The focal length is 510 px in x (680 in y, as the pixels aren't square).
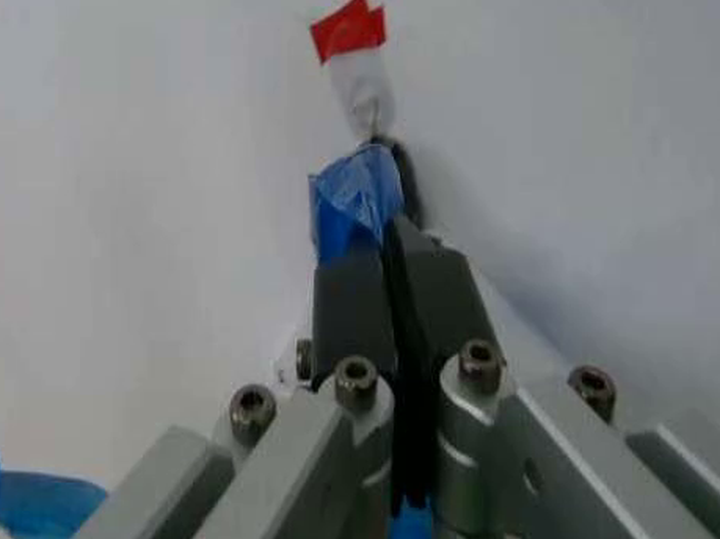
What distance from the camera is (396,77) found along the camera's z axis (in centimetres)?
37.9

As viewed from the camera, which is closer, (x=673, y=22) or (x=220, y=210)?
(x=673, y=22)

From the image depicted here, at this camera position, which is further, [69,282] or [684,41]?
[69,282]

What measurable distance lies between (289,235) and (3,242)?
400 millimetres

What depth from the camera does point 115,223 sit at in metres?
0.518

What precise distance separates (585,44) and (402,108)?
0.126 metres

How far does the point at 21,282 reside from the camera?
1.968ft

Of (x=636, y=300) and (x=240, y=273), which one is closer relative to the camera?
(x=636, y=300)

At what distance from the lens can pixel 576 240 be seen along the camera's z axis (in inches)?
14.34

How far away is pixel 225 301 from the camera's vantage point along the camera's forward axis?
491 mm

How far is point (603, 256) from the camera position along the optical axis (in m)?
0.361

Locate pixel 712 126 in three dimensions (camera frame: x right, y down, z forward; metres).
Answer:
(0.216, -0.066, 0.322)

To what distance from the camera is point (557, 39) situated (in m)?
0.338

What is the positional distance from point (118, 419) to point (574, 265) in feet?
1.679

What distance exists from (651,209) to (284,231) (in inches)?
10.93

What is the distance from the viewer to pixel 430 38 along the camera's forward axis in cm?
36.4

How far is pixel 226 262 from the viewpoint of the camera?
0.479m

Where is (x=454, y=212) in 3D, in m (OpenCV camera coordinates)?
(0.070, -0.033, 0.389)

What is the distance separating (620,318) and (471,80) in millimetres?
162

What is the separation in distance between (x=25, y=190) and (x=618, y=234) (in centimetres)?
59.6

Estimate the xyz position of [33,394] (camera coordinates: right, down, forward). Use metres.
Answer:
(-0.431, 0.124, 0.646)
